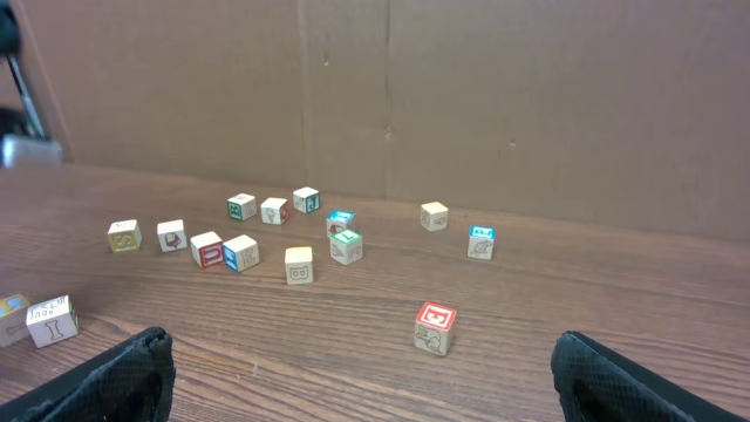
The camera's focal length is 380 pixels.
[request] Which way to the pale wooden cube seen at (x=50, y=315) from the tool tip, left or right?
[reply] left
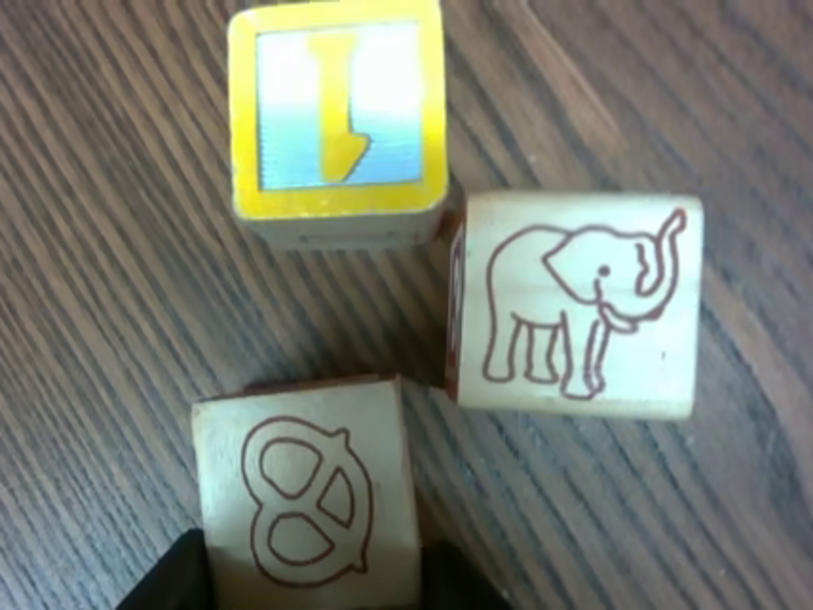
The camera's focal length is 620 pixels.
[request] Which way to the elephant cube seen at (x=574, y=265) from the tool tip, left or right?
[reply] right
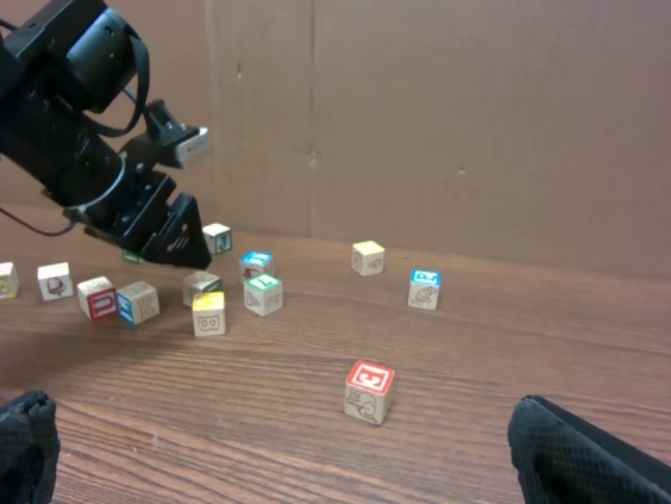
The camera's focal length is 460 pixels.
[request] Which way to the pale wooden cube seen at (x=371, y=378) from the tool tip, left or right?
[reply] right
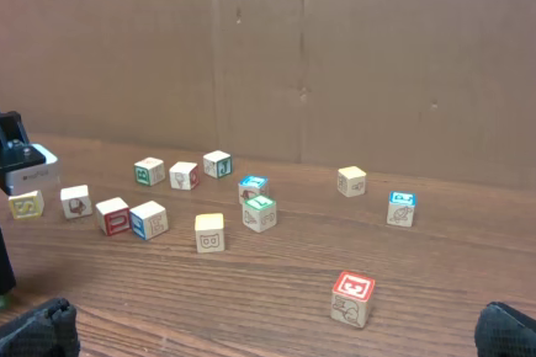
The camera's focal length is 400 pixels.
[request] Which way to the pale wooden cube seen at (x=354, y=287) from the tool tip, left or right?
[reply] right
